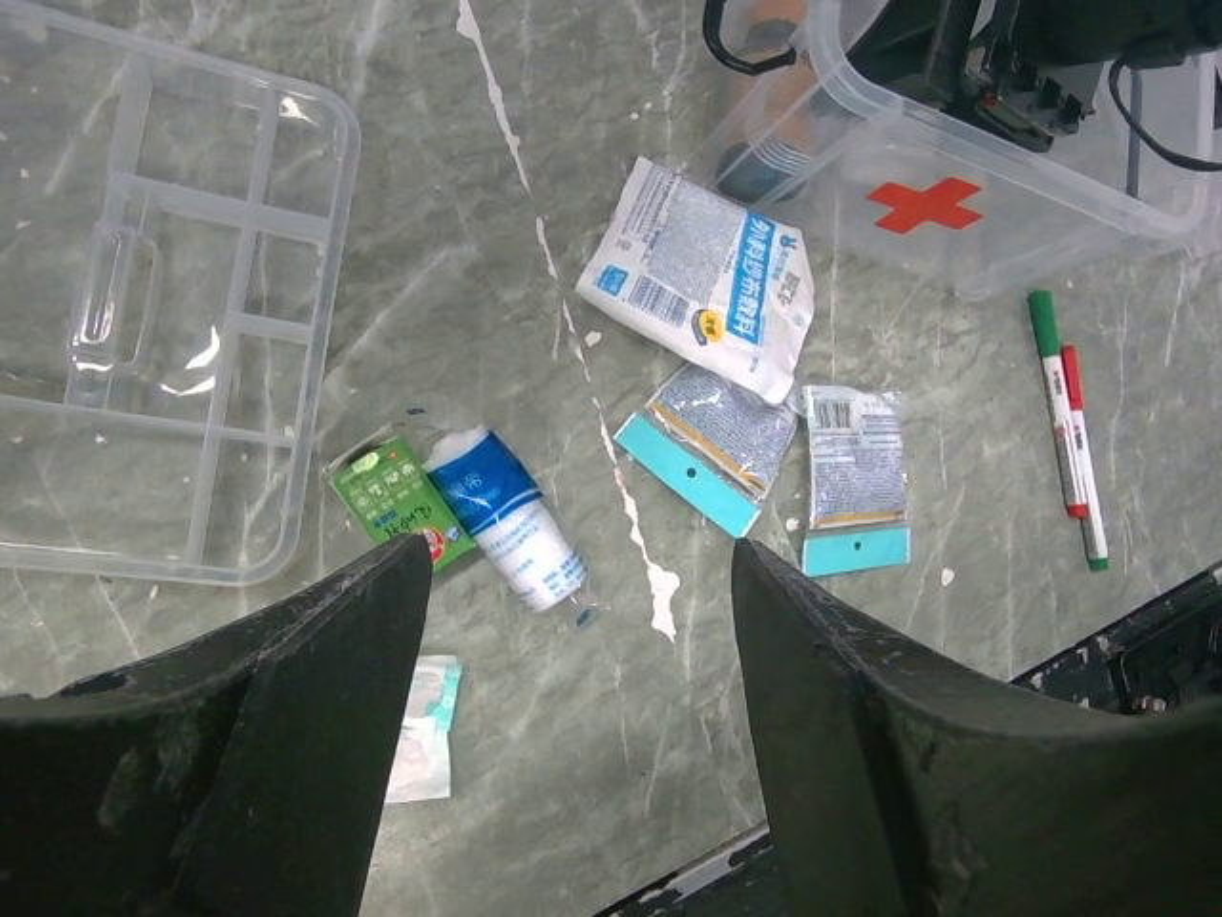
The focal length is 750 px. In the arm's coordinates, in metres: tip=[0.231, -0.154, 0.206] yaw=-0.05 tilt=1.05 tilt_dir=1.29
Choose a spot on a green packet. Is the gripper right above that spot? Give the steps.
Green packet: at (379, 478)
Where the gripper would land: (458, 561)
Offset right in the image ~ -0.037 m
Offset up in the image ~ 0.033 m
Image right, in the arm's axes = (cos(yaw), sin(yaw)) = (cos(-0.05), sin(-0.05)) = (0.999, -0.050)
Image up, in the arm's axes = (-sin(yaw), cos(yaw)) = (0.050, 0.999)
Move = offset right * image right + offset up * image up = -0.037 * (0.999, -0.050) + 0.033 * (0.050, 0.999) = (-0.035, 0.035) m
New position = tip + move = (0.231, -0.154) + (-0.035, 0.035) = (0.196, -0.119) m
Length of the move = sqrt((-0.035)**2 + 0.035**2) = 0.049 m
Lined up (within 0.02 m)? 0.049 >= 0.02, so no
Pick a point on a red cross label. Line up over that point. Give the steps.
Red cross label: at (913, 209)
Where the gripper would land: (458, 561)
Offset right in the image ~ 0.208 m
Offset up in the image ~ 0.174 m
Image right, in the arm's axes = (cos(yaw), sin(yaw)) = (cos(-0.05), sin(-0.05)) = (0.999, -0.050)
Image up, in the arm's axes = (-sin(yaw), cos(yaw)) = (0.050, 0.999)
Move = offset right * image right + offset up * image up = 0.208 * (0.999, -0.050) + 0.174 * (0.050, 0.999) = (0.216, 0.163) m
New position = tip + move = (0.231, -0.154) + (0.216, 0.163) = (0.447, 0.009) m
Length of the move = sqrt(0.216**2 + 0.163**2) = 0.271 m
Already lined up (within 0.02 m)? 0.271 >= 0.02, so no
